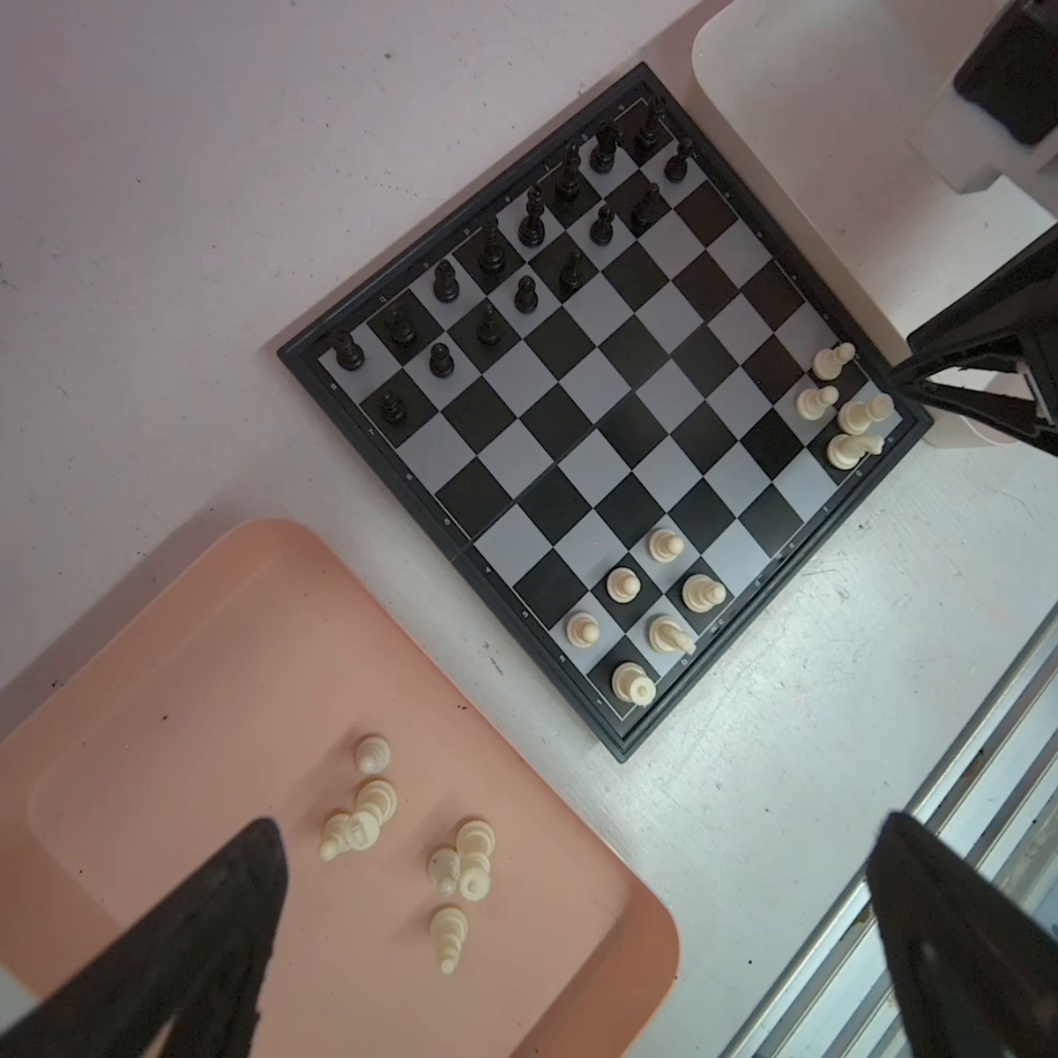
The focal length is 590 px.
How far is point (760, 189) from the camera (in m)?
0.32
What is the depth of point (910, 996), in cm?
8.5
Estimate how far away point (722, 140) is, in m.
0.32
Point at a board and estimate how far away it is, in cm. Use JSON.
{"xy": [612, 424], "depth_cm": 30.4}
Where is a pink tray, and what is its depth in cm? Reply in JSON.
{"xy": [201, 733], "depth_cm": 27.7}
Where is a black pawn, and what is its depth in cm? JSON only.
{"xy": [348, 354], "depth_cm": 28.2}
